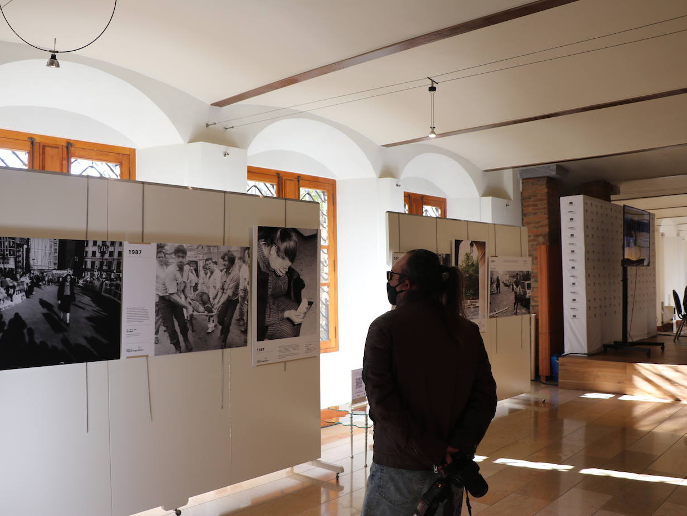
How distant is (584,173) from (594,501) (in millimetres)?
8650

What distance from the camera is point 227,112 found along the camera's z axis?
6.49 meters

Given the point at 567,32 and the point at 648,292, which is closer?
the point at 567,32

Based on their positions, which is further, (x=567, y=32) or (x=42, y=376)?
(x=567, y=32)

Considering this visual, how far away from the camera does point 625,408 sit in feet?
26.6

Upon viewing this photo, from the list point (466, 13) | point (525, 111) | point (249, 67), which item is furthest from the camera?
point (525, 111)

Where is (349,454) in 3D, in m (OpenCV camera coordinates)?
(0.06, 2.10, 6.08)

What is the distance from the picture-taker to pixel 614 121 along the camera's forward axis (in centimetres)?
797

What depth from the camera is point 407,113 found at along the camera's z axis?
729 cm

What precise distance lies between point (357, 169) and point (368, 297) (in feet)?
6.35

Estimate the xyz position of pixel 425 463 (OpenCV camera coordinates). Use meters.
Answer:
(0.32, 0.80, 2.22)

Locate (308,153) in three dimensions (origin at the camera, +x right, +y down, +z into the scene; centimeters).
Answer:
(-52, -154, 840)

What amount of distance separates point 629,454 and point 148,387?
192 inches

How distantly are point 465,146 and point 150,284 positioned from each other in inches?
265

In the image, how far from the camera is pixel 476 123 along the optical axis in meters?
7.81

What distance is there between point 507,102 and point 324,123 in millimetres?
2357

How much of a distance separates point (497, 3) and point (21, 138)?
466cm

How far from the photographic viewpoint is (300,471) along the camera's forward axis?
5.50m

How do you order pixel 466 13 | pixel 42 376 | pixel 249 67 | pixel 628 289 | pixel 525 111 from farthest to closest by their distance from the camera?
pixel 628 289
pixel 525 111
pixel 249 67
pixel 466 13
pixel 42 376

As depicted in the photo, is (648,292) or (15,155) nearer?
(15,155)

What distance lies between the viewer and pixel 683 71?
5869 millimetres

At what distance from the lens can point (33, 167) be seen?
5.70m

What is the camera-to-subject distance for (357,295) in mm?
8585
